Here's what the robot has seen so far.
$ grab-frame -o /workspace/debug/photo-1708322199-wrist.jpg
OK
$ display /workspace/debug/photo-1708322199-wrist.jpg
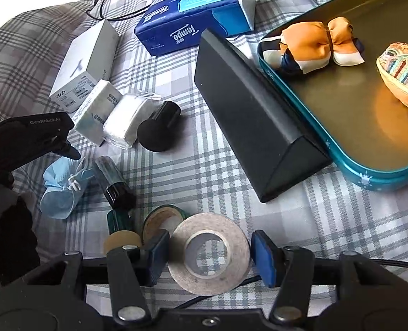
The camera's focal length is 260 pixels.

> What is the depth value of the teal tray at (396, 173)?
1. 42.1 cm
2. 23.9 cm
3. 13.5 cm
3
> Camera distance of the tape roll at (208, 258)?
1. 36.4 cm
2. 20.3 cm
2
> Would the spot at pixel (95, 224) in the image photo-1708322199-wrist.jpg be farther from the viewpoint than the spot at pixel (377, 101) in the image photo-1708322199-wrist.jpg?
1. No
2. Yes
2
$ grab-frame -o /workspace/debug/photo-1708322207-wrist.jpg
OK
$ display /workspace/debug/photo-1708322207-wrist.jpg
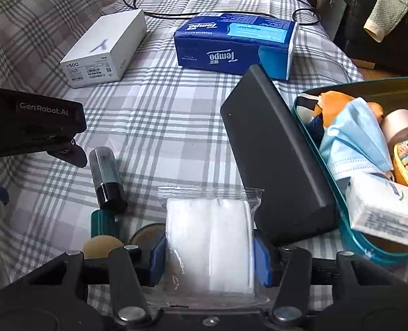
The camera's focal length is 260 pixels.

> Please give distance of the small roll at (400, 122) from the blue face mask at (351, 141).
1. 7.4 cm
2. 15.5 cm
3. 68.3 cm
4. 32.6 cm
1
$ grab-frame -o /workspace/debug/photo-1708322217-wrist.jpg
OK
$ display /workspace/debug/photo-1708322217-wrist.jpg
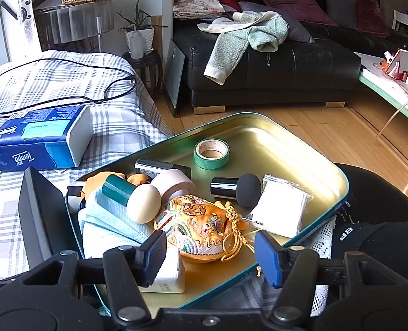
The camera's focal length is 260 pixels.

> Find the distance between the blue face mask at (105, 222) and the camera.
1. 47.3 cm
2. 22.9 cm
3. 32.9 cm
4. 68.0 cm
2
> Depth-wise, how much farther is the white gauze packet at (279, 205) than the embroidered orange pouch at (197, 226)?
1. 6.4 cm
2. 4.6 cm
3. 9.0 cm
2
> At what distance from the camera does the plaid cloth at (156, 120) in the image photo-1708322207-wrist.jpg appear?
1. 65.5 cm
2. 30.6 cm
2
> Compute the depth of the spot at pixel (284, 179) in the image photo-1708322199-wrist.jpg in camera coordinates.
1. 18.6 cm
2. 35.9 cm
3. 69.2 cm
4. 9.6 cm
1
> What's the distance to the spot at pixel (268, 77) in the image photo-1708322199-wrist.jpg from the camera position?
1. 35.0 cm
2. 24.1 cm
2
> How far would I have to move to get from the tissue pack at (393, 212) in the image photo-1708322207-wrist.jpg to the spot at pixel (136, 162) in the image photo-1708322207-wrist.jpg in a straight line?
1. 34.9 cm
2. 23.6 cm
2
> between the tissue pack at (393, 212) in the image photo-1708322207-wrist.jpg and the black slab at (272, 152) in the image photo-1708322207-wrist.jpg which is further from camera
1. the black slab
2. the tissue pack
1
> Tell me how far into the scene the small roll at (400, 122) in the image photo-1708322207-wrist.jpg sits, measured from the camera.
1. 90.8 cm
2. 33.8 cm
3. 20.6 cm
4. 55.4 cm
3
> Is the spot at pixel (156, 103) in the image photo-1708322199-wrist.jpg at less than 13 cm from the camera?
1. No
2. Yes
1
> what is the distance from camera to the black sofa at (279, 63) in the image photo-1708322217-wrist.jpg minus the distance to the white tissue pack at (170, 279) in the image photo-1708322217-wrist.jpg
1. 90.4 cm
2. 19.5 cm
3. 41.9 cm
1
